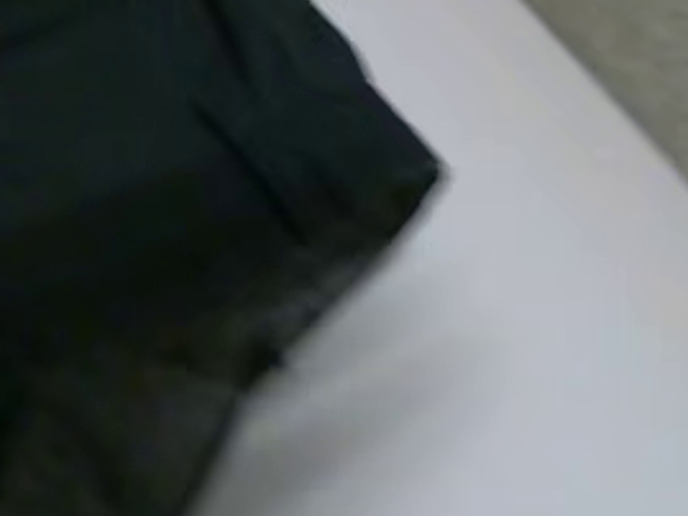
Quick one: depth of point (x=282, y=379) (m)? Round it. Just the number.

0.30

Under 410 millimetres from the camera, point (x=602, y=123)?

No.

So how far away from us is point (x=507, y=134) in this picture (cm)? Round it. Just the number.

50

